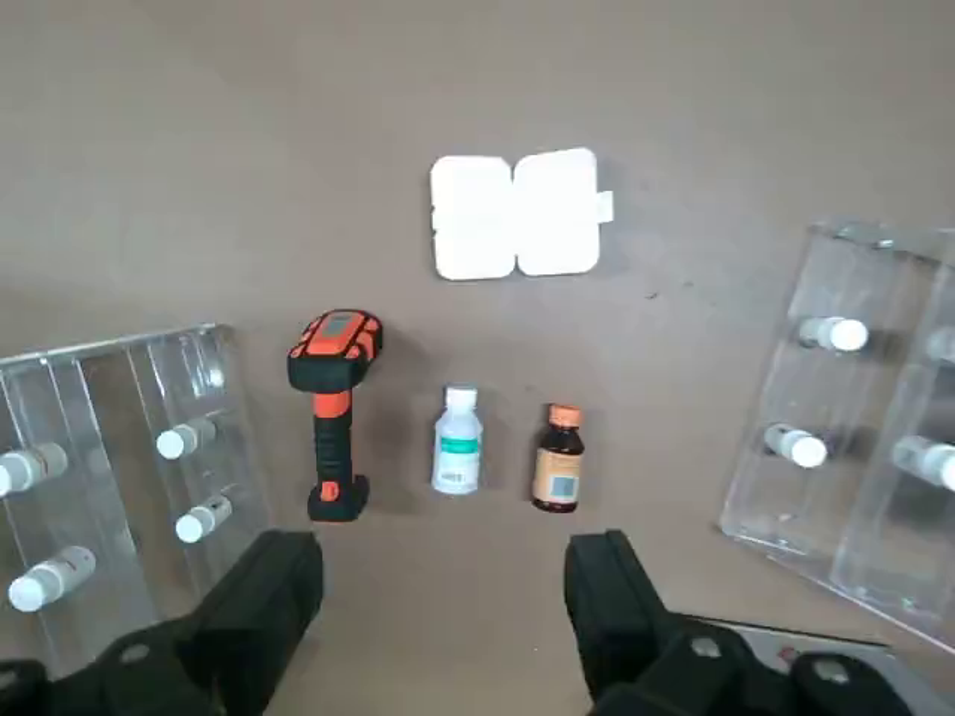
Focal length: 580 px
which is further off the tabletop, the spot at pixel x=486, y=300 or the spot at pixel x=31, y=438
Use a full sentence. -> Of the spot at pixel x=486, y=300 and the spot at pixel x=31, y=438, the spot at pixel x=31, y=438 is higher.
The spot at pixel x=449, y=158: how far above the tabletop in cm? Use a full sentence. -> The spot at pixel x=449, y=158 is 2.6cm above the tabletop.
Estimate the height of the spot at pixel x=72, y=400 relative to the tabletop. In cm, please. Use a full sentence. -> Relative to the tabletop, the height of the spot at pixel x=72, y=400 is 8.6cm.
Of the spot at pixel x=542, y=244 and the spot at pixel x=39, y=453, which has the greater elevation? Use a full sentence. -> The one that's higher is the spot at pixel x=39, y=453.
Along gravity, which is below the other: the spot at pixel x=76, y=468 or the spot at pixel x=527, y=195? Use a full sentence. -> The one that's lower is the spot at pixel x=527, y=195.
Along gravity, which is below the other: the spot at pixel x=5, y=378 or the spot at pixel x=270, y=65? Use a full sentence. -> The one that's lower is the spot at pixel x=270, y=65.
